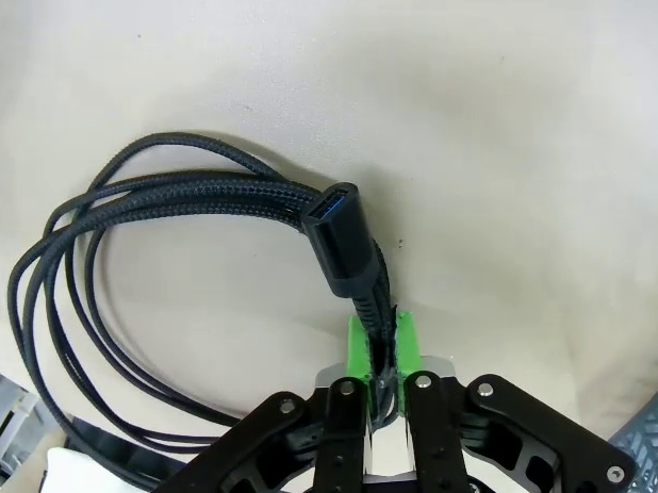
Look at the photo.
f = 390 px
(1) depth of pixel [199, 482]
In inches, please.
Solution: 3 in
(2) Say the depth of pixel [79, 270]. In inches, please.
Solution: 6 in
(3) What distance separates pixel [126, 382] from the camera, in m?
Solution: 0.20 m
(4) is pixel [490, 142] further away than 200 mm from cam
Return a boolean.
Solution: false
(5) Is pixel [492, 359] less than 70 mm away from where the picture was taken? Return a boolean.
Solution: false
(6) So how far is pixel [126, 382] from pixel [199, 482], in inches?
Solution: 6 in
